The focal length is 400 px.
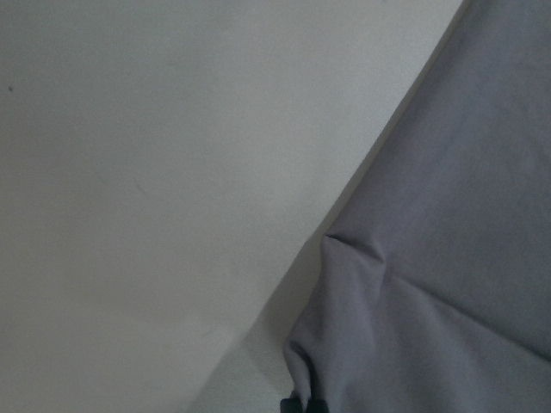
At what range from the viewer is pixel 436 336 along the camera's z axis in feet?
0.658

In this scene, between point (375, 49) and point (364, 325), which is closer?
point (364, 325)

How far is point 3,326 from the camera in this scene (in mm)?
190

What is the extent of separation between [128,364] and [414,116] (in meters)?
0.194

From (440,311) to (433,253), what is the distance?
0.097 feet

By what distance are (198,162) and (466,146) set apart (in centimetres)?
14.4

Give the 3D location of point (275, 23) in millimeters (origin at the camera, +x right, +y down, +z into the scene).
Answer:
(0, -101, 218)

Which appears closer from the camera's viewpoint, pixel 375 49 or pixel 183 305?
pixel 183 305

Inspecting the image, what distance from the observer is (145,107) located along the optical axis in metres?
0.207

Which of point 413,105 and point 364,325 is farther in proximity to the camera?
point 413,105

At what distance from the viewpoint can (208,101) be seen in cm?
21.1

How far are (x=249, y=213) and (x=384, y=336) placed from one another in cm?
9.2

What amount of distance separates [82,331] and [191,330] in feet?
0.172

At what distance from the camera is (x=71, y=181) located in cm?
20.0

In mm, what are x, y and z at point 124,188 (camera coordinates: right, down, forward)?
(-76, -11, 202)

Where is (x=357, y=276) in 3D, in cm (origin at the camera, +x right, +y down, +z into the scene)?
(4.0, 3.3, 19.5)

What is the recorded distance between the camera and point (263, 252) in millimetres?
207

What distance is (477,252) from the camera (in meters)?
0.210

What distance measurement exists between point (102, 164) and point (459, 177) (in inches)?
7.34

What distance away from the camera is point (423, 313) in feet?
0.662

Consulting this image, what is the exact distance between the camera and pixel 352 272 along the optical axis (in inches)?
7.67
